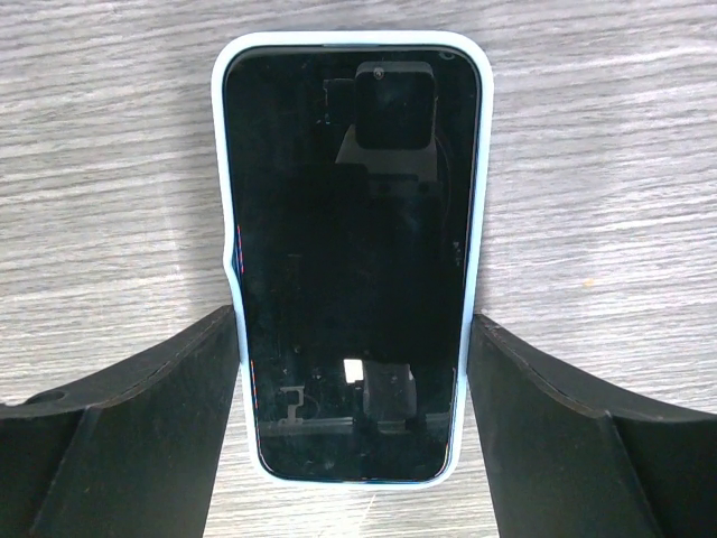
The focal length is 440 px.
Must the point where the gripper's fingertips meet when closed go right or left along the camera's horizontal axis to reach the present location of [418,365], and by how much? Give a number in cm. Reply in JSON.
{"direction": "right", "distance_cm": 2.2}

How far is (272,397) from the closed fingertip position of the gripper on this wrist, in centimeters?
3.8

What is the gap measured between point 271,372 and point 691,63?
15.7 centimetres

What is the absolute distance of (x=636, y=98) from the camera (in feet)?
0.42

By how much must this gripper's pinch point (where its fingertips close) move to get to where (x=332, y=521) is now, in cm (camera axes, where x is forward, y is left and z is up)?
(3.5, 0.9, -8.9)

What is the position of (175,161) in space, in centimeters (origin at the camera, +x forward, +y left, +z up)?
(13.3, 5.6, 3.2)

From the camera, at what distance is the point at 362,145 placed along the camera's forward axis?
4.86 inches

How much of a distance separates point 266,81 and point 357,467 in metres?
0.13

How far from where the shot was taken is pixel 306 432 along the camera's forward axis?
0.508 feet

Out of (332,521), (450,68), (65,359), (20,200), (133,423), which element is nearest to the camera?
(133,423)

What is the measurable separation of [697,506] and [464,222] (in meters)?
0.09

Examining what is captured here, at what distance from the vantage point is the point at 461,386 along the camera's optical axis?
15.0 cm

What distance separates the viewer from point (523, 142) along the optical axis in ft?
0.43

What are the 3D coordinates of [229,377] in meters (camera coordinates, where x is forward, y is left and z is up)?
(0.131, 0.039, -0.033)

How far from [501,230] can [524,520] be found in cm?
8.2

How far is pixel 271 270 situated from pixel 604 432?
0.10 metres

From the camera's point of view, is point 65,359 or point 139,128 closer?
point 139,128

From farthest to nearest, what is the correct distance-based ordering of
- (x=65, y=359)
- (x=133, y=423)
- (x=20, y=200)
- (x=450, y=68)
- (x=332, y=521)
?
(x=332, y=521), (x=65, y=359), (x=20, y=200), (x=450, y=68), (x=133, y=423)

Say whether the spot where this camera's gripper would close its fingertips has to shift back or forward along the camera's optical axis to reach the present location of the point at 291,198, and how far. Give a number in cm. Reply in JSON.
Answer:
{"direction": "back", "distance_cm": 2.0}

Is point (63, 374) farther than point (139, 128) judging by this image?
Yes

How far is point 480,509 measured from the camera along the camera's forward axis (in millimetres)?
182

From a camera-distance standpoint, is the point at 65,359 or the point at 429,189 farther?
the point at 65,359

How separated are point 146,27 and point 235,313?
8.6 cm

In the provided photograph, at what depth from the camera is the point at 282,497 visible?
0.18 m

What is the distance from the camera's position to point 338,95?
0.12 metres

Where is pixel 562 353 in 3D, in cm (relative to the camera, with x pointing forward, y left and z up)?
(15.6, -7.3, -3.0)

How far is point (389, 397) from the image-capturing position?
151mm
